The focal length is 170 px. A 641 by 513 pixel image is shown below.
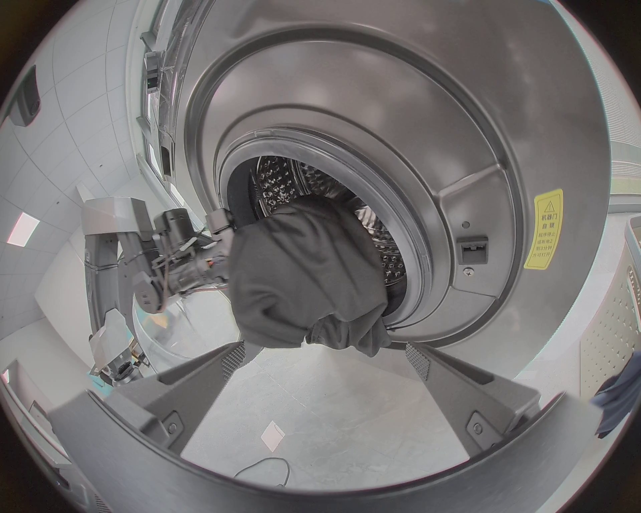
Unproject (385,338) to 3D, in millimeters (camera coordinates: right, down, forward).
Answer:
(100, 128, 244)

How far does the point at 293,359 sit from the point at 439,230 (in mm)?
760

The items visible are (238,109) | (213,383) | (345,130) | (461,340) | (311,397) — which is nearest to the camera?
(213,383)

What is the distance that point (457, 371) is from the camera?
2.06 inches

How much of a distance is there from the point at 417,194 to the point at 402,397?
0.530 meters

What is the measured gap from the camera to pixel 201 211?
329mm

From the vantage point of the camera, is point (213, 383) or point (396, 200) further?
point (396, 200)

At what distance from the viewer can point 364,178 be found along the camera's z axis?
10.4cm

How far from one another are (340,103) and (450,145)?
64mm

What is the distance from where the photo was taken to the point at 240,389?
0.661 meters

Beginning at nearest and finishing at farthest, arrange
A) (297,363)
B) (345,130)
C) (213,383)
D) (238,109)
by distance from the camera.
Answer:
(213,383), (345,130), (238,109), (297,363)

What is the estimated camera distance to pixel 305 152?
110 millimetres

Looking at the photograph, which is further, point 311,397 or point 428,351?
point 311,397

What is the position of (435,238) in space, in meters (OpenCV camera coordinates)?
(0.080, -0.012, 0.107)

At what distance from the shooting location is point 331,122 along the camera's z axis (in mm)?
91

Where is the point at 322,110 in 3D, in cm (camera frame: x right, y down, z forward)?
(0.0, -9.0, 8.7)

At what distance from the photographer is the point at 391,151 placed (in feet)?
0.284

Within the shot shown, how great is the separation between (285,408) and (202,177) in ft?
2.420

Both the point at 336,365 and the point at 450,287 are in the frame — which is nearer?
the point at 450,287

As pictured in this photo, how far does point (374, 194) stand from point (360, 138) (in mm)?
37

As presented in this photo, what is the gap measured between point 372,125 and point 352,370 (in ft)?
2.076

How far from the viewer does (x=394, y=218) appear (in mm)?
113

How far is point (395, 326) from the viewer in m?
0.229
